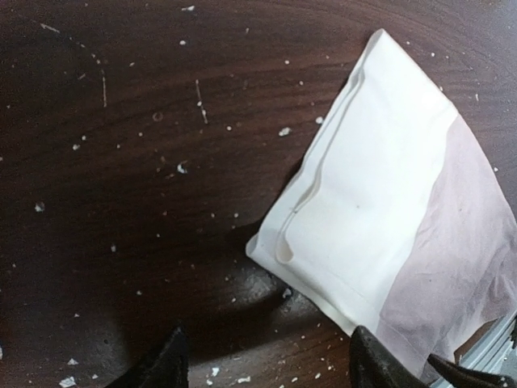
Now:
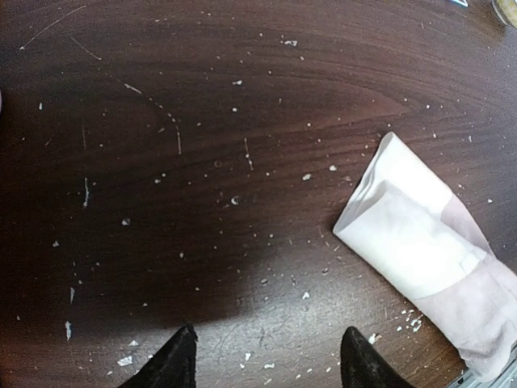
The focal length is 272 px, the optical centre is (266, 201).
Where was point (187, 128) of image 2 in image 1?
[115, 70]
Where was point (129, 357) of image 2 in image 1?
[71, 378]
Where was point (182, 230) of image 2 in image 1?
[111, 214]
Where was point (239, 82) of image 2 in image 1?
[190, 8]
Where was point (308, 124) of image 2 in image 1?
[287, 62]
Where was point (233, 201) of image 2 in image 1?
[179, 169]
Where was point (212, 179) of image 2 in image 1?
[150, 138]
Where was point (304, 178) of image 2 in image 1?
[281, 133]
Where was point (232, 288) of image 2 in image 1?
[185, 289]
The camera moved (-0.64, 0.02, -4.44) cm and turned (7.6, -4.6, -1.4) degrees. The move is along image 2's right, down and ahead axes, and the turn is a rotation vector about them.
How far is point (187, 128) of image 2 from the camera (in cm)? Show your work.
In image 1: (115, 70)
Lens distortion: too large to triangulate
Depth ≈ 14.0 cm
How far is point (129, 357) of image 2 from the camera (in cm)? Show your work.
In image 1: (71, 378)
Lens distortion: too large to triangulate
Depth ≈ 12.3 cm
